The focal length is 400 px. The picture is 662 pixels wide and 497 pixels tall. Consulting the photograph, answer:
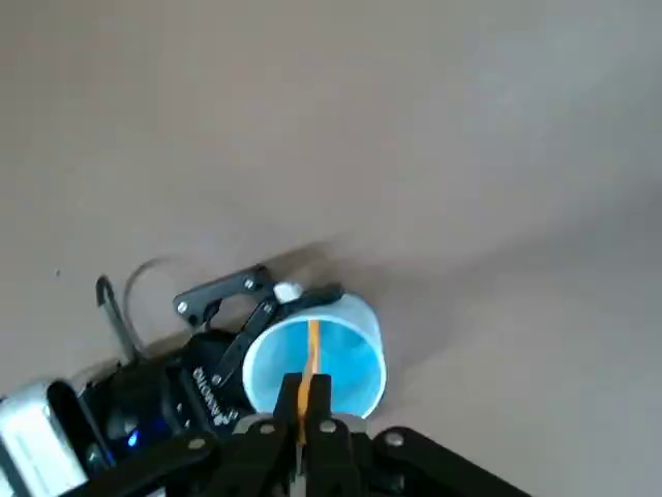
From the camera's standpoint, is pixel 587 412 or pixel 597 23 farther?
pixel 587 412

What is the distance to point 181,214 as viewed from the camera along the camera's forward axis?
32.0 cm

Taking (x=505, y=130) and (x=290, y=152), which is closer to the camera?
(x=505, y=130)

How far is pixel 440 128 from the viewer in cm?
27.1

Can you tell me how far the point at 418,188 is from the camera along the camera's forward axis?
0.28 m

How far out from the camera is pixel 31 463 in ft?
0.62

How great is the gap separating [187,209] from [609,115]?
0.30 metres

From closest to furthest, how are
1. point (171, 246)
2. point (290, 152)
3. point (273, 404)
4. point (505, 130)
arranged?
1. point (273, 404)
2. point (505, 130)
3. point (290, 152)
4. point (171, 246)

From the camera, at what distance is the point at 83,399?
8.45 inches

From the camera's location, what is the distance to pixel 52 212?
13.64 inches

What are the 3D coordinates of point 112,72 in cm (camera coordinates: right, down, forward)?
(-17.6, -14.2, 31.8)

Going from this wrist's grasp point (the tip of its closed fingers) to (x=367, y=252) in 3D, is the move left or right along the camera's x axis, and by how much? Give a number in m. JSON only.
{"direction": "right", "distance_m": 0.034}

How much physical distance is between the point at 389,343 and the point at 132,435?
0.587 ft

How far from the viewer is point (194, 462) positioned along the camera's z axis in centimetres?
9.6

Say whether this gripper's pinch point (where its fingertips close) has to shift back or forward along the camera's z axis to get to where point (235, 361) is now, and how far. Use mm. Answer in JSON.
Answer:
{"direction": "forward", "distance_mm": 94}

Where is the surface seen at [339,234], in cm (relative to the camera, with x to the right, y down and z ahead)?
(0.5, -1.2, 29.5)

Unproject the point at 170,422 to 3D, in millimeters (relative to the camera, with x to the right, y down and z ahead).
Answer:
(-100, 106, 245)

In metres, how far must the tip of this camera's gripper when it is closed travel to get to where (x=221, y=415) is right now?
0.13

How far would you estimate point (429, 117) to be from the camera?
272mm

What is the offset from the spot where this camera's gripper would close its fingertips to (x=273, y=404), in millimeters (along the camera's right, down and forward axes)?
(-26, 36, 78)

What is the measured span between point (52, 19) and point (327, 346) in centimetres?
34.2

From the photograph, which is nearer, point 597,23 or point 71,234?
point 597,23

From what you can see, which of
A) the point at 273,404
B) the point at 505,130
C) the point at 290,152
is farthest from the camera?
the point at 290,152

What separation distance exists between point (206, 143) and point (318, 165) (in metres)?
0.09

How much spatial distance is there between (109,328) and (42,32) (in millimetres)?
252

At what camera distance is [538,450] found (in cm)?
28.4

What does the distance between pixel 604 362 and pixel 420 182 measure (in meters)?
0.17
